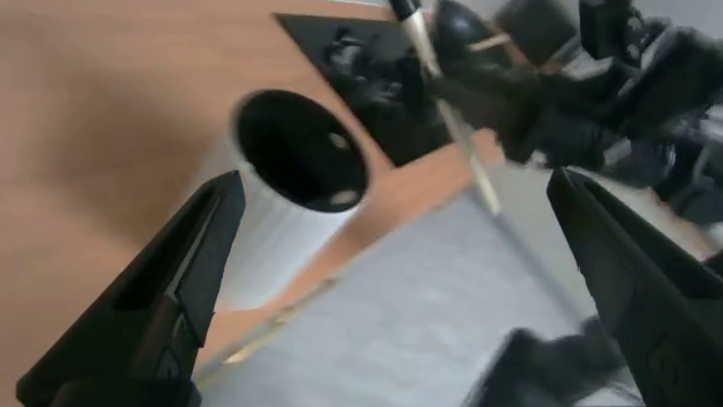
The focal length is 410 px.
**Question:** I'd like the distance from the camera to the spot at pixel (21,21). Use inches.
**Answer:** 19.5in.

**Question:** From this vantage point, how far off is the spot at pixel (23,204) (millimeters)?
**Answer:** 385mm.

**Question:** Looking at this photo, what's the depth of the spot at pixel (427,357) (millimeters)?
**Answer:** 1740mm.

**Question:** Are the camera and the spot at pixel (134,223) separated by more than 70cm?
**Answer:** No.

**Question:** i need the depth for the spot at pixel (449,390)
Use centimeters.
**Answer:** 174.4cm.

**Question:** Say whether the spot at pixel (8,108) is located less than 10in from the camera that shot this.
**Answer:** No.

